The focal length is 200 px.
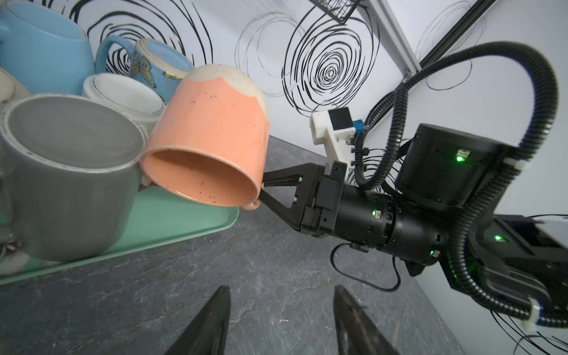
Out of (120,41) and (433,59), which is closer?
(120,41)

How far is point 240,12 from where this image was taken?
432 mm

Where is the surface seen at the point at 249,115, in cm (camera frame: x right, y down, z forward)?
(-2.6, -4.8, 15.7)

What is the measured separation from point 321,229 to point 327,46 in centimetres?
55.1

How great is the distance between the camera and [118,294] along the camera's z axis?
188 mm

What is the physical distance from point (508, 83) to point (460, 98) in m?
0.10

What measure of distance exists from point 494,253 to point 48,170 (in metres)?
0.33

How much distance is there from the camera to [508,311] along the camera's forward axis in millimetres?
158

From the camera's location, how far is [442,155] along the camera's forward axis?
159 millimetres

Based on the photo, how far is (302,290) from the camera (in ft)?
1.05

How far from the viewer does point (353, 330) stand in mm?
68

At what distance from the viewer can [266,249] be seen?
1.083 feet

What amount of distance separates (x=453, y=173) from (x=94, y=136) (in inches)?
10.94

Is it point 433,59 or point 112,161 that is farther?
point 433,59

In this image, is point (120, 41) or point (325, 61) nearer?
point (120, 41)

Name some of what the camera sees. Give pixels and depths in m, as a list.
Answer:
- grey mug [70,184]: 0.127 m

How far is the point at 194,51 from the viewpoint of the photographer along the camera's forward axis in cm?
45.0

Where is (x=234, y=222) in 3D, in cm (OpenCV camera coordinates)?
(-7.2, 6.0, 30.2)
